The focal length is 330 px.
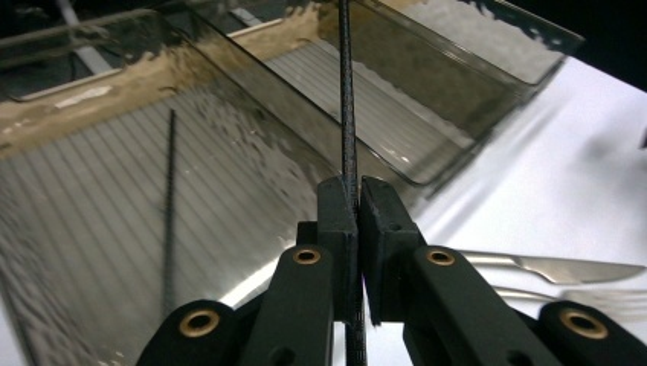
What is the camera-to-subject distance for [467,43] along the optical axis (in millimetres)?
442

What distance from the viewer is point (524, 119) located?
1.240ft

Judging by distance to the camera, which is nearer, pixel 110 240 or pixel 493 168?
pixel 110 240

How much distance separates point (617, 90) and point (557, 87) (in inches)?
3.59

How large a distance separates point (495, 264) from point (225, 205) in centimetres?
21.3

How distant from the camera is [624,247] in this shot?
286 mm

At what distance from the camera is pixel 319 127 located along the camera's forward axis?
231 millimetres

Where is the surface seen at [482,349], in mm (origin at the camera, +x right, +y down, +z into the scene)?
(23, 24, 48)

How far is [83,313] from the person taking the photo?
0.643ft

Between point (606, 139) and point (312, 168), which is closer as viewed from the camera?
point (312, 168)

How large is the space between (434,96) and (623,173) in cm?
21.7

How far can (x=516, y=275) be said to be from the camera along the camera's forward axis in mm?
253

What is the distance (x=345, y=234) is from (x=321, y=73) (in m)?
0.325

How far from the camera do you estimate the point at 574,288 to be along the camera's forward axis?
0.830 feet

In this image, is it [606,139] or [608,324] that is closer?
[608,324]

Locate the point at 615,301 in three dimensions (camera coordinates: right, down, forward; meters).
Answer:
(0.224, 0.091, 0.253)

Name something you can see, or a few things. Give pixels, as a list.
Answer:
- thin black chopstick (348, 115)

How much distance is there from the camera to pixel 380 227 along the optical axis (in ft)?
0.253
